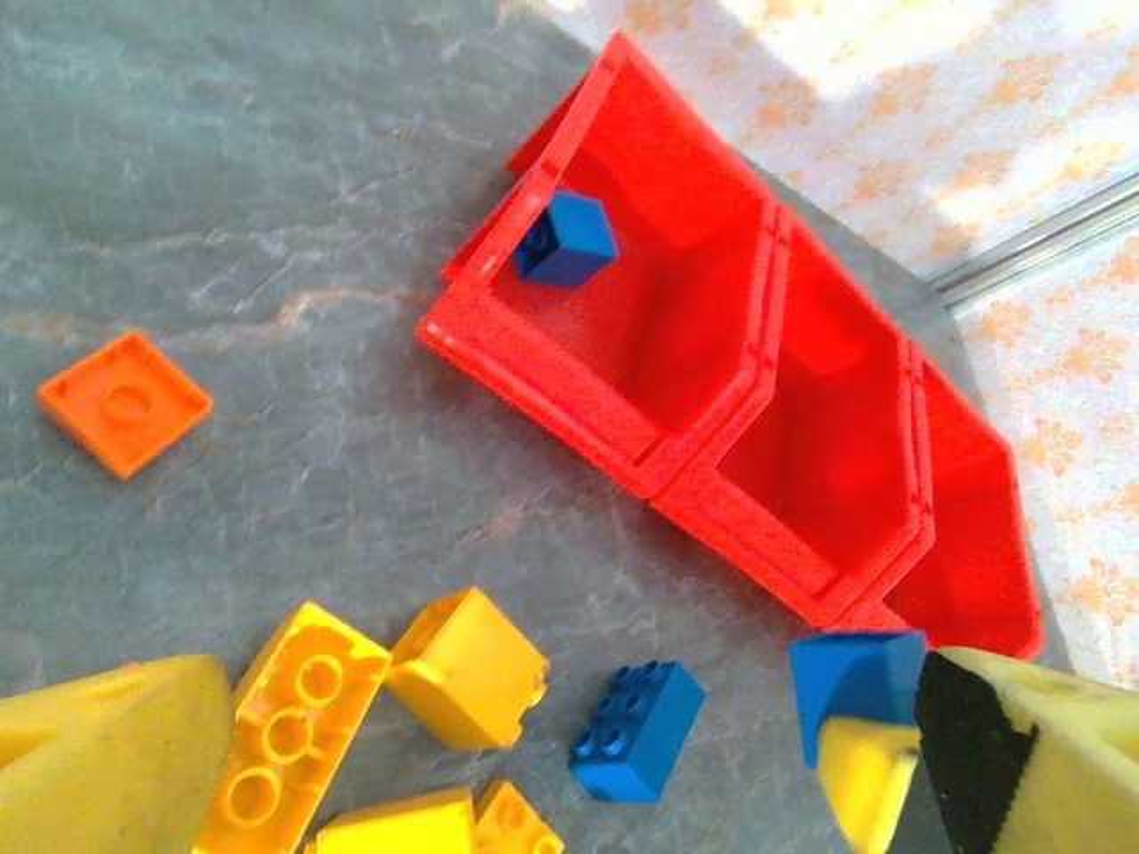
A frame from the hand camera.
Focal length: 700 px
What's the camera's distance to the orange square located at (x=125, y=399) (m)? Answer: Around 0.20 meters.
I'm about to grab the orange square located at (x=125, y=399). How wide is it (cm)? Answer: Around 3 centimeters.
